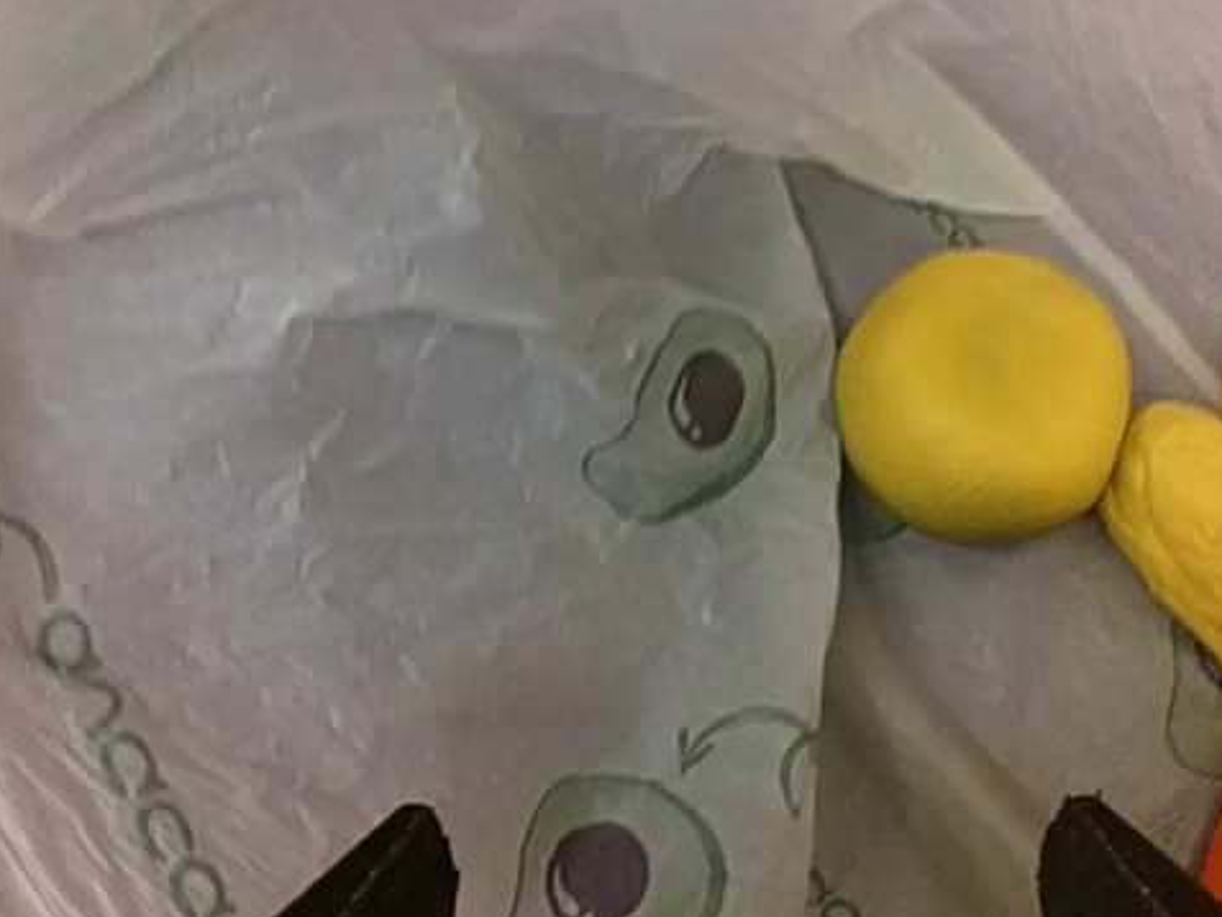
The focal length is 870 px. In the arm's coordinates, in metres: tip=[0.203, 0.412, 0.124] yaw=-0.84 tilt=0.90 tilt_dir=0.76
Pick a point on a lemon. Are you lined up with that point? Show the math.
Lemon: pixel (987, 372)
Where the gripper would land if lowered vertically: (770, 837)
Offset right in the image ~ 0.051 m
Offset up in the image ~ 0.096 m
Image right, in the arm's axes = (cos(yaw), sin(yaw)) = (cos(-0.84), sin(-0.84)) = (0.667, -0.745)
Image up, in the arm's axes = (-sin(yaw), cos(yaw)) = (0.745, 0.667)
Move = offset right * image right + offset up * image up = 0.051 * (0.667, -0.745) + 0.096 * (0.745, 0.667) = (0.106, 0.026) m
Target = tip + move = (0.203, 0.412) + (0.106, 0.026) = (0.309, 0.438) m
Distance to move = sqrt(0.106**2 + 0.026**2) = 0.109 m
Lined up (within 0.02 m)? 0.109 >= 0.02, so no
